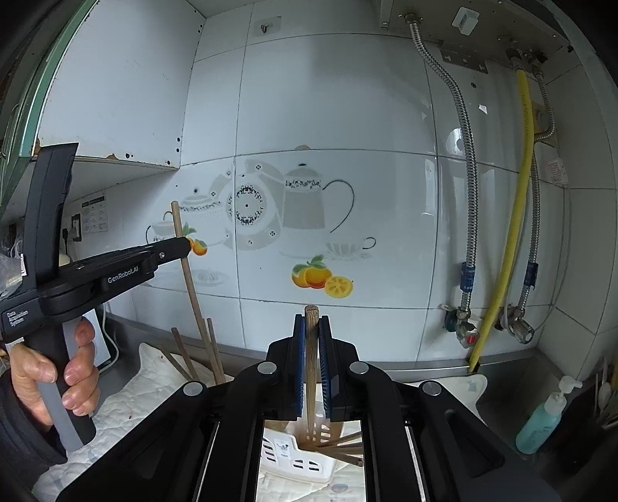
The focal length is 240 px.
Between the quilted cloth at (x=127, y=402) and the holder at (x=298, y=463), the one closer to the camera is the holder.
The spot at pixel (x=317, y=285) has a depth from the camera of 38.9 centimetres.
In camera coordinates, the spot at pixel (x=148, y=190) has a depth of 40.9 centimetres.
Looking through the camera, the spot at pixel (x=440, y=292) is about 35.4 centimetres away.
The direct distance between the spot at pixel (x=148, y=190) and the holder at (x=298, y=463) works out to 56.4 centimetres.
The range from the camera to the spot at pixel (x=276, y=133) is 34.5 centimetres.
